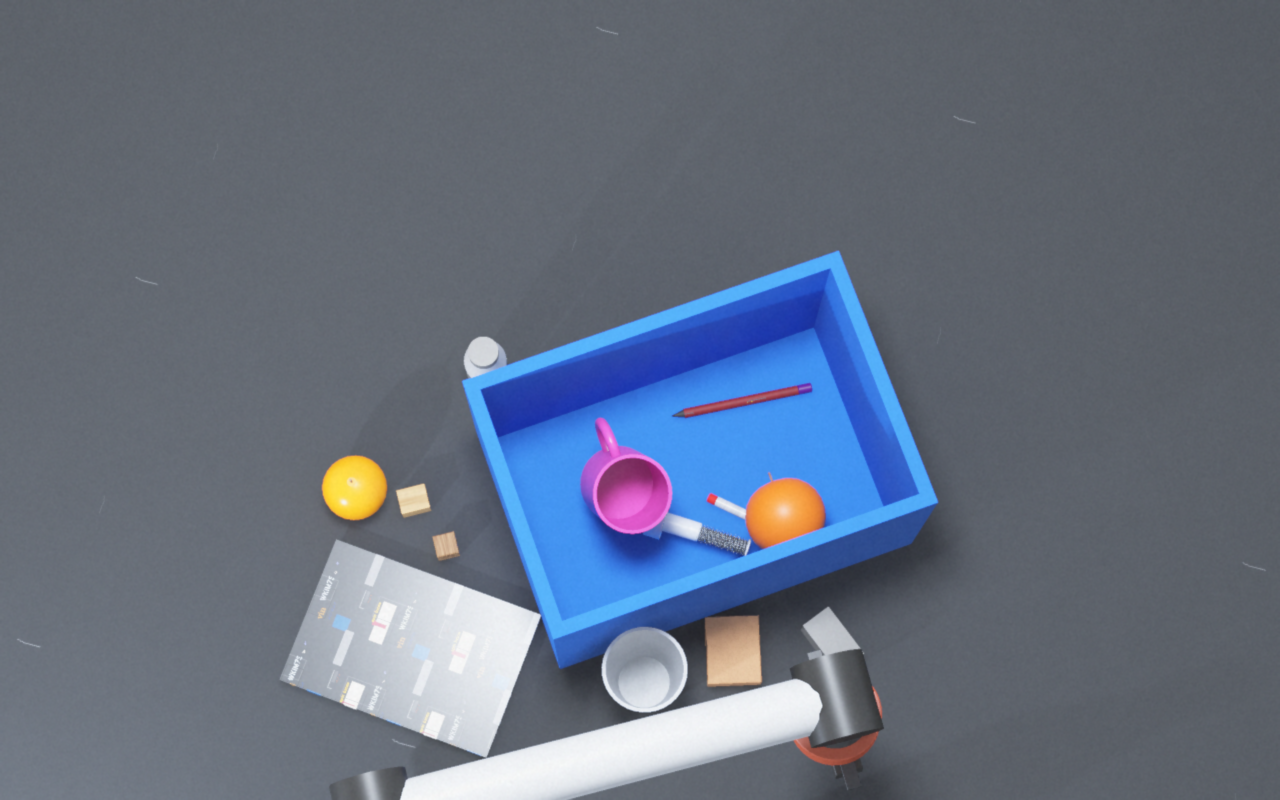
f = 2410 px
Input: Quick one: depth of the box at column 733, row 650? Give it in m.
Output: Looks like 2.41 meters.
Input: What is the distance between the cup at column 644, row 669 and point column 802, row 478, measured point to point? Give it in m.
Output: About 0.25 meters.
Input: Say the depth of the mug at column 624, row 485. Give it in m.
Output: I'd say 2.43 meters.
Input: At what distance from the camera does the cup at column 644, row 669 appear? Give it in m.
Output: The camera is 2.42 meters from the cup at column 644, row 669.
